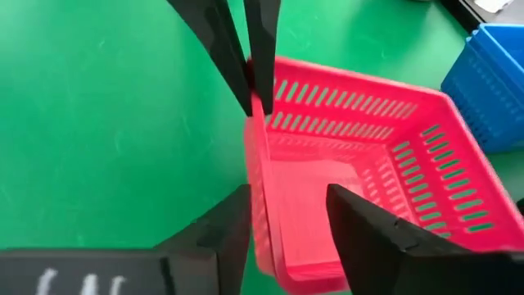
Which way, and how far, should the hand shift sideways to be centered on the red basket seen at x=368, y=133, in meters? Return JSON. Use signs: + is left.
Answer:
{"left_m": -0.066}
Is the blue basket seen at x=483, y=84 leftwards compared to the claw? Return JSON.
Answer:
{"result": false}
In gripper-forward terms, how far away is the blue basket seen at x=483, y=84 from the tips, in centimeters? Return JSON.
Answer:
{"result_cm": 15.4}
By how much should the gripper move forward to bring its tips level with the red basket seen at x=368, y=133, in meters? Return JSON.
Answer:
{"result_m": 0.089}
